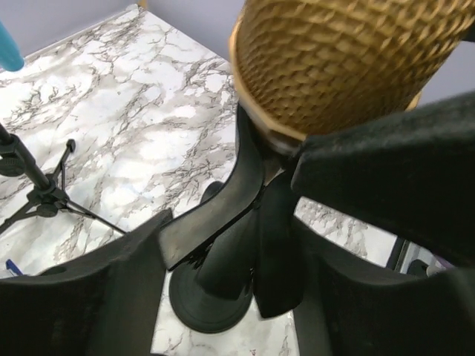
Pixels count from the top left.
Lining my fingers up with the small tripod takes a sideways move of 22 cm to the left.
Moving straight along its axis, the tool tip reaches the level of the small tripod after 12 cm.
